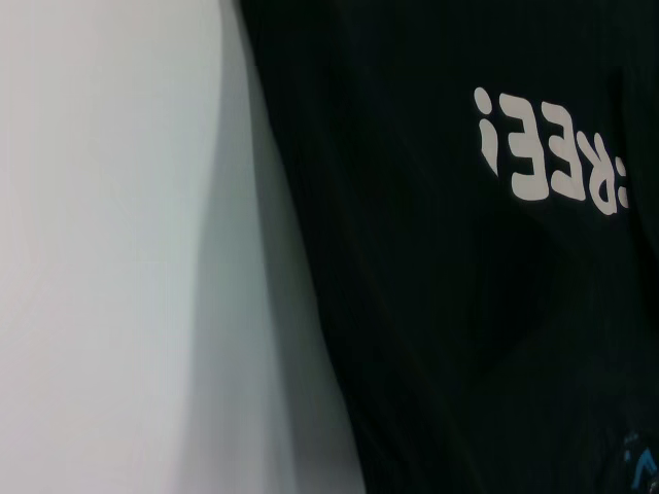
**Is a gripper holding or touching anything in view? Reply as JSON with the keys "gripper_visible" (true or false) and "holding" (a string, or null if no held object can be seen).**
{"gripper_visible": false, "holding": null}

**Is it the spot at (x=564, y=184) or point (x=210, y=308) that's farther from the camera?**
The spot at (x=564, y=184) is the more distant one.

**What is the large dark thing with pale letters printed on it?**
It looks like a piece of black cloth, perhaps a T-shirt.

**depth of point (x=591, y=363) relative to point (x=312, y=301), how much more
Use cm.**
by 9.1 cm

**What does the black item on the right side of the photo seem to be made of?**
Fabric

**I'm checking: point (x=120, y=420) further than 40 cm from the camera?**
No.

